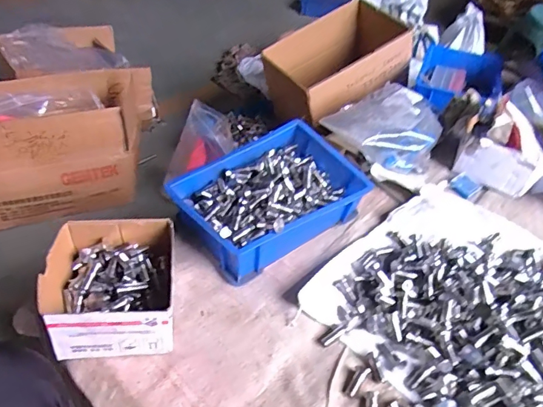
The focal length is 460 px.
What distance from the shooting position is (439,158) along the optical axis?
0.948m

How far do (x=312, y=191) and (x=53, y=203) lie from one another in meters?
0.711

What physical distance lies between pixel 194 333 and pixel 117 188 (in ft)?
2.209

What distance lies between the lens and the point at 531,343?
21.35 inches

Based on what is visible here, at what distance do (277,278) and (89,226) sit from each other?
0.258 meters

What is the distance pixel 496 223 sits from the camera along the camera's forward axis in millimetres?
756

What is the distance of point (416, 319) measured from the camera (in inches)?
23.18

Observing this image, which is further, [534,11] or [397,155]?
[534,11]

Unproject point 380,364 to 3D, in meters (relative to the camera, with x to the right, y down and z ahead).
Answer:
(0.130, 0.192, 0.549)

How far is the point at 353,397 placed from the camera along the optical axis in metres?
0.518

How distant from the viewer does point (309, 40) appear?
120.0 centimetres

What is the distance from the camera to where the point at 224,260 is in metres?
0.615

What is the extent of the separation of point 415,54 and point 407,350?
1083 mm

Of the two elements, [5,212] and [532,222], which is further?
[5,212]

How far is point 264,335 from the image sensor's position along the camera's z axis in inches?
22.47

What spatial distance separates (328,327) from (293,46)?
820 millimetres

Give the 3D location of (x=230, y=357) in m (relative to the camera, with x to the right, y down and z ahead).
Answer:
(-0.048, 0.181, 0.541)

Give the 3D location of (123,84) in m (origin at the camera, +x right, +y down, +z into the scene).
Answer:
(-0.423, -0.342, 1.310)

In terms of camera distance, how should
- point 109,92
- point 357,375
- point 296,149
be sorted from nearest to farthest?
1. point 357,375
2. point 296,149
3. point 109,92

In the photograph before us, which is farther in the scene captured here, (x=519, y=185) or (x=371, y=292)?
(x=519, y=185)

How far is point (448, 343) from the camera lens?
56.0 cm

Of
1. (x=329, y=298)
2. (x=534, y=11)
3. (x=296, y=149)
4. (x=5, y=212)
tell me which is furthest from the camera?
(x=534, y=11)

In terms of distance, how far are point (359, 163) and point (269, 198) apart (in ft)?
0.934
